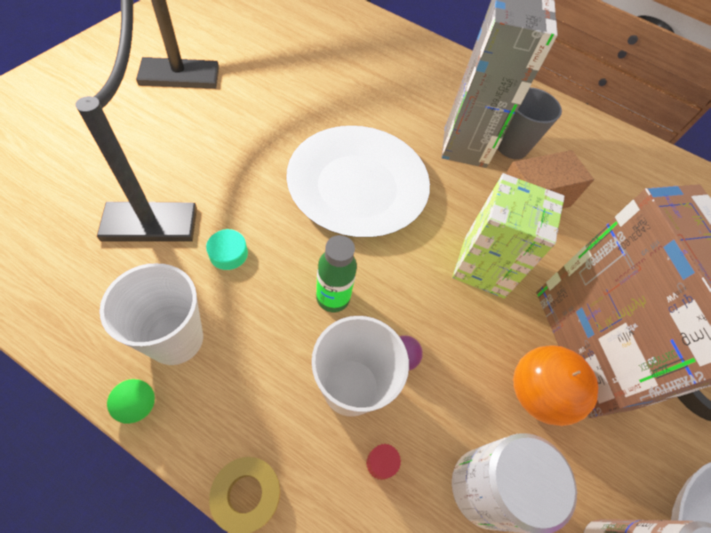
Which is nearer to us in this shot, the box at pixel (640, 300) or the cup at pixel (359, 365)? Tell me briefly.
It's the box.

Depth estimate for the ball at pixel (131, 401), please. I need it in m. Tell me briefly.
The ball at pixel (131, 401) sits about 0.413 metres away.

What's the camera depth reading for point (203, 87) (m)? Tell me briefly.
It's about 0.690 metres away.

Which is the more faraway one, point (468, 173) or point (535, 355)? Tell me briefly.
Probably point (468, 173).

